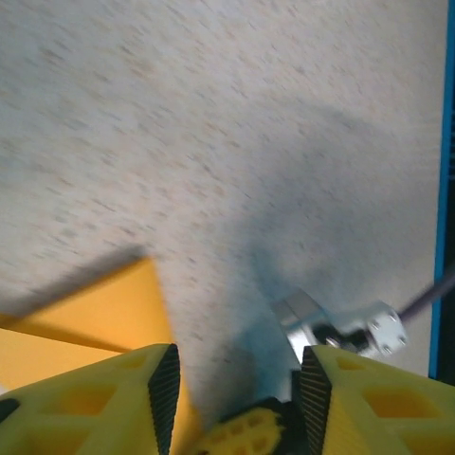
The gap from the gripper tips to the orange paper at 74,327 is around 9.5 cm.
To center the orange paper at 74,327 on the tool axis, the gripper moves 7.1 cm to the left and 3.7 cm down.
